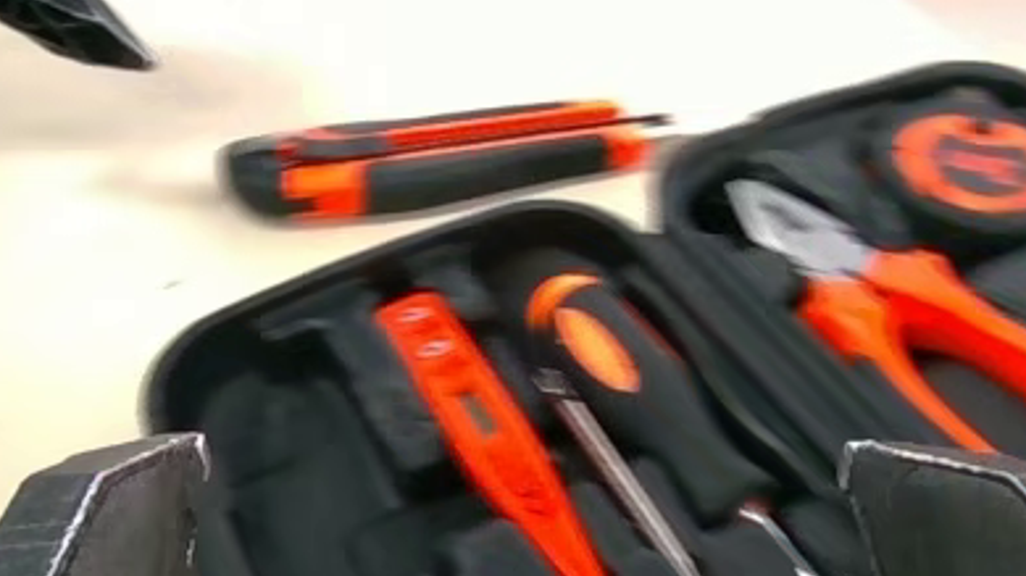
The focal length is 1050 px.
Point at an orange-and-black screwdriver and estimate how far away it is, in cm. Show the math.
Location: (380, 167)
Edge pixels: (229, 184), (658, 138)
Size in pixels = √((658 - 229)² + (184 - 138)²) = 431 px
Physical size ≈ 14.3 cm
Depth = focal length · physical size / size in pixels = 1050 · 14.3 / 431 = 34.8 cm
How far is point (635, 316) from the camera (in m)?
0.270
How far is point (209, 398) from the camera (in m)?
0.267
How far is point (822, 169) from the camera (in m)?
0.305
